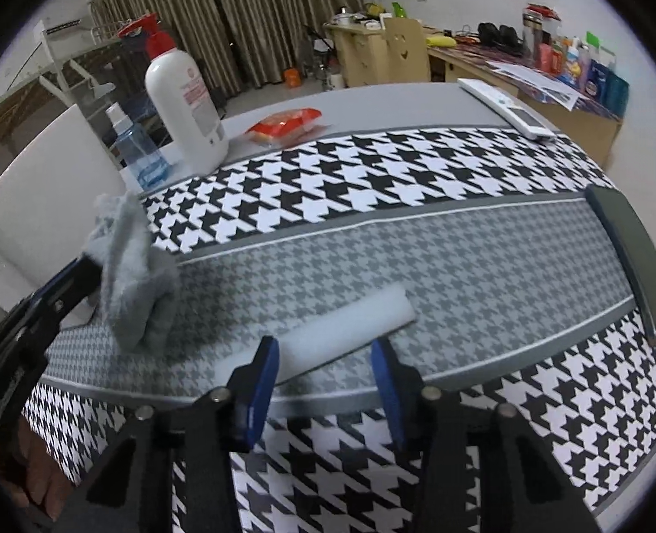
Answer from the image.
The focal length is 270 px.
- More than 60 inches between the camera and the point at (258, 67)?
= yes
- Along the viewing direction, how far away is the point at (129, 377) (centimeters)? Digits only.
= 13.6
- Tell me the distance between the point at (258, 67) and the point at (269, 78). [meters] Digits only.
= 0.228
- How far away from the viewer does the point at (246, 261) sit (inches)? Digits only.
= 6.9
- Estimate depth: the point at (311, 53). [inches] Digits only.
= 91.8
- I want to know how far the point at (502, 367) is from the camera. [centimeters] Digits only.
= 10.7
